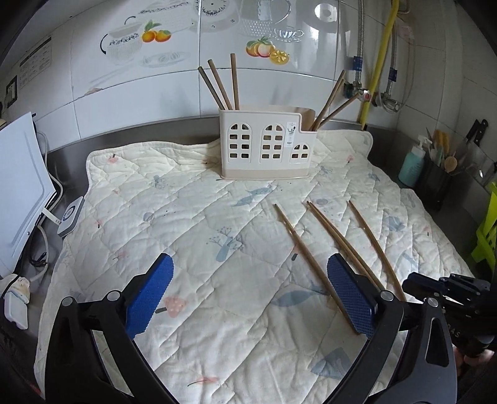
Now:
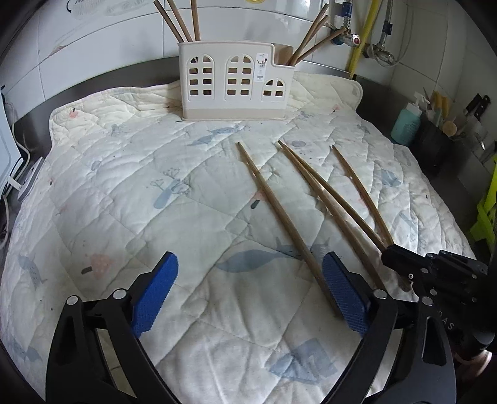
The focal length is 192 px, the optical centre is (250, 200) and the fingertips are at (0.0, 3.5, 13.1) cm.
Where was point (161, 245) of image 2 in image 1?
[228, 290]
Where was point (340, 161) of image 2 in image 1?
[355, 214]
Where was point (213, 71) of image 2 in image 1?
[250, 138]
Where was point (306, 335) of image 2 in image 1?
[334, 346]
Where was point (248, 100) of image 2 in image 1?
[278, 162]
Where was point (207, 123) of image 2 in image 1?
[245, 183]
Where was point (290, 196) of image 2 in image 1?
[319, 249]
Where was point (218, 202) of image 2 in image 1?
[267, 256]
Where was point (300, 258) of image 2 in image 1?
[328, 294]
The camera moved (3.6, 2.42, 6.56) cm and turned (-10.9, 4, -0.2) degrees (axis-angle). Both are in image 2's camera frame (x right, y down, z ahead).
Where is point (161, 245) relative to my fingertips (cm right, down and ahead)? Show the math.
Same point in image 1: (228, 290)
Lens distortion: too large to triangulate
Depth: about 15.0 cm
Right of the camera: about -7.7 cm
Down from the camera: about 3.8 cm
Offset = (right, down, depth) - fingertips = (-7.7, 3.8, 15.0) - (0.0, 3.5, 13.1) = (-7.7, 0.3, 1.9) cm
Between the fingers? no
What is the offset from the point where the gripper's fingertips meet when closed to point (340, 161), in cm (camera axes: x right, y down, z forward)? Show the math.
Same point in image 1: (355, 214)
Lens distortion: too large to triangulate
Depth: about 26.0 cm
Right of the camera: about 13.4 cm
Down from the camera: about -5.9 cm
Offset = (right, down, depth) - fingertips = (13.4, -5.9, 26.0) - (0.0, 3.5, 13.1) = (13.4, -9.4, 12.9) cm
Between the fingers? no
